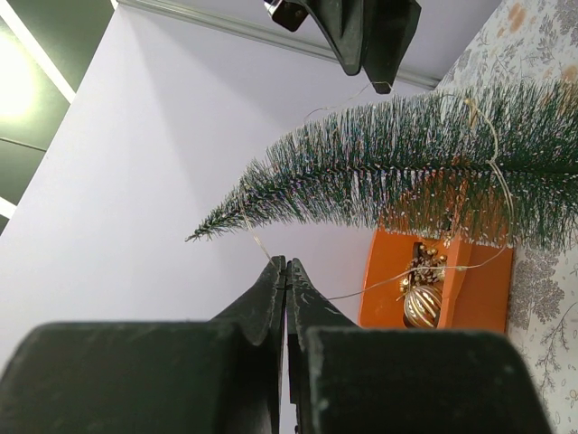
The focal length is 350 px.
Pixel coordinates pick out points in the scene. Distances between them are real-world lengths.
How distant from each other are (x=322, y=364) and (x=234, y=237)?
802 millimetres

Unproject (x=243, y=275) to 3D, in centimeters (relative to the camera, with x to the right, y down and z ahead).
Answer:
(-10.7, 12.5, 80.3)

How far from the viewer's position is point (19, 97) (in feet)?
6.65

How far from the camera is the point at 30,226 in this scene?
779 mm

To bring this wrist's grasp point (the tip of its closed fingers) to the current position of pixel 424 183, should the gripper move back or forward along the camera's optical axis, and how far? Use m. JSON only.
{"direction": "forward", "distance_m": 0.083}

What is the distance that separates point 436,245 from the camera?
2.335ft

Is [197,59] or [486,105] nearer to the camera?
[486,105]

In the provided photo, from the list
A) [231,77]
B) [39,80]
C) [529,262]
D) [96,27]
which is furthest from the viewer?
[96,27]

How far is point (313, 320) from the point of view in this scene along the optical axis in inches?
3.19

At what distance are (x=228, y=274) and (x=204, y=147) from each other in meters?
0.32

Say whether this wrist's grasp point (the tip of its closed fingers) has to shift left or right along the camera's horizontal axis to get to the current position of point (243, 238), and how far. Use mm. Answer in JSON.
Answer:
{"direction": "left", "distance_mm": 108}

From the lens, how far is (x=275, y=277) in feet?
0.38

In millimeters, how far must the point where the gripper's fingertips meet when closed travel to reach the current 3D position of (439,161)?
137

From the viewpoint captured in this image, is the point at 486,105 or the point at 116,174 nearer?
the point at 486,105

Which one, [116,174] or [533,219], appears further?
[116,174]

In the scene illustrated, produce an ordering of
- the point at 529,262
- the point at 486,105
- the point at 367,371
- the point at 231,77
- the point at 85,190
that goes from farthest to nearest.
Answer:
the point at 231,77, the point at 85,190, the point at 529,262, the point at 486,105, the point at 367,371

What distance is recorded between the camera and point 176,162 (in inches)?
33.98

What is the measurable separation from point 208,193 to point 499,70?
0.66m

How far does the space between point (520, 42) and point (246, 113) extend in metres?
0.61

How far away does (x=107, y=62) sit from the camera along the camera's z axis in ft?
3.02

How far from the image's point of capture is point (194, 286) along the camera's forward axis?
783 mm

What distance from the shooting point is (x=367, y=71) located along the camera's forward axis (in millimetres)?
331

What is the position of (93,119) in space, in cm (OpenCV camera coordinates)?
(-49.0, -25.0, 87.0)

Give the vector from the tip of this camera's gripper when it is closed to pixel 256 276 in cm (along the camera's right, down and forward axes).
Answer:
(-7.4, 10.8, 65.7)

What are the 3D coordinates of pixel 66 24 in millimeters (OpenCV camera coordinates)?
(-1401, -1223, 2180)

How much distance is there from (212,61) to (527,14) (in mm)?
722

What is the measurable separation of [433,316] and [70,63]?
2551 mm
